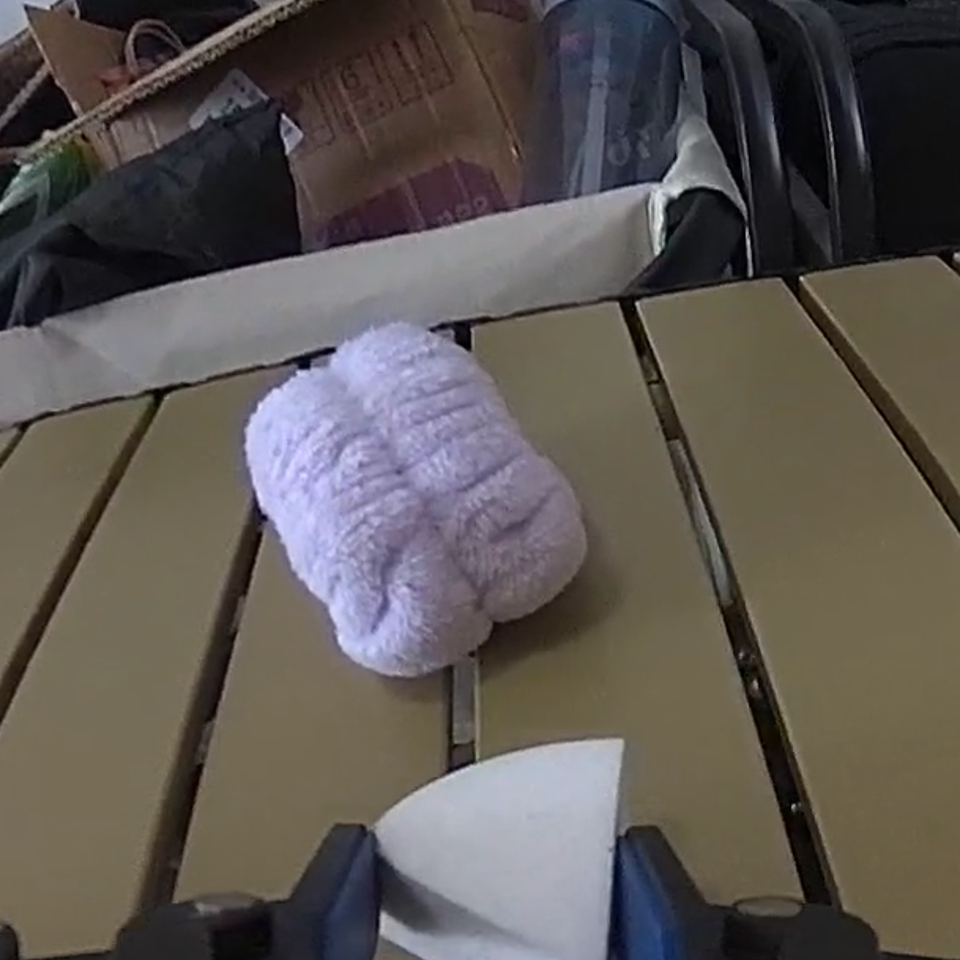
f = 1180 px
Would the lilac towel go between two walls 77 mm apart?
Yes

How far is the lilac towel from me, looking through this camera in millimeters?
221 mm

